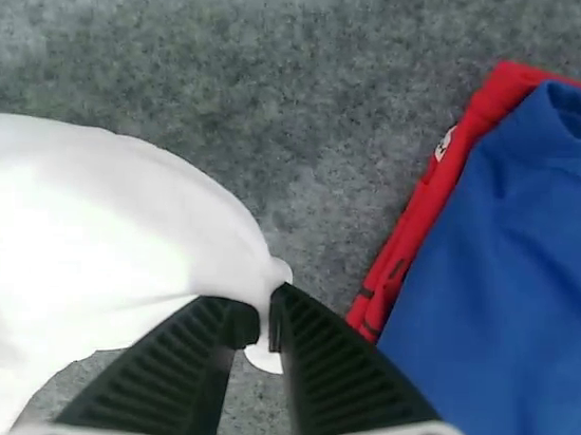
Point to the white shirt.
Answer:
[85,231]

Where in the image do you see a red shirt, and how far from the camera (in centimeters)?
(443, 200), 17.0 centimeters

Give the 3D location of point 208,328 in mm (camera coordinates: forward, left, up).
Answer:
(110, 19, -26)

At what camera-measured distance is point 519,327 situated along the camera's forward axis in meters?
0.178

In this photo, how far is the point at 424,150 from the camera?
187 mm

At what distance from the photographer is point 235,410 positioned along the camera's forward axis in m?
0.234

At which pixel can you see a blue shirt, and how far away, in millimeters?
(517, 231), 163 millimeters

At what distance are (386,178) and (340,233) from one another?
0.030 m

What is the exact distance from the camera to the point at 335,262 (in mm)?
205

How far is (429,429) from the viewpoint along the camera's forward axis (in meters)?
0.078

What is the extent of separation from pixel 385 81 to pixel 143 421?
0.142 m

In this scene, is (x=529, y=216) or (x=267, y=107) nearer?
(x=529, y=216)

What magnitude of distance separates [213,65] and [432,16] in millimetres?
81

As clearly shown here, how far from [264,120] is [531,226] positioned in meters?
0.102

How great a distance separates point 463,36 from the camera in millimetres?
173

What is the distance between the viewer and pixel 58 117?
185 mm

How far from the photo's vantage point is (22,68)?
0.586 ft

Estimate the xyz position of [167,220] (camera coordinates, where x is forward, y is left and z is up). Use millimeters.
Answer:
(133, 34, -1)
